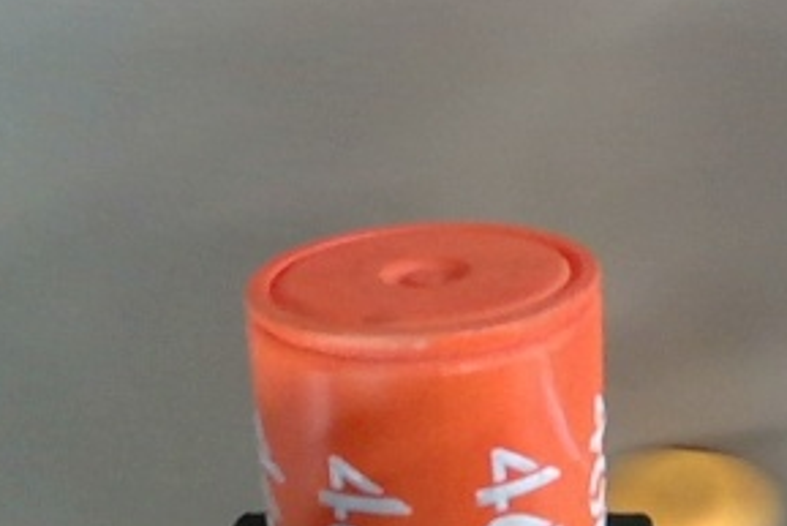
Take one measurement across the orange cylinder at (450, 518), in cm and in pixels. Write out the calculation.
Actual span ≈ 4.1 cm
Edge pixels: (270, 523), (602, 514)
Apparent span = √((602 − 270)² + (523 − 514)²) = 332 px
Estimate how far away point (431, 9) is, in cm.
22.6
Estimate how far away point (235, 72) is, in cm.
23.1
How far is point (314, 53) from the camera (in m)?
0.229
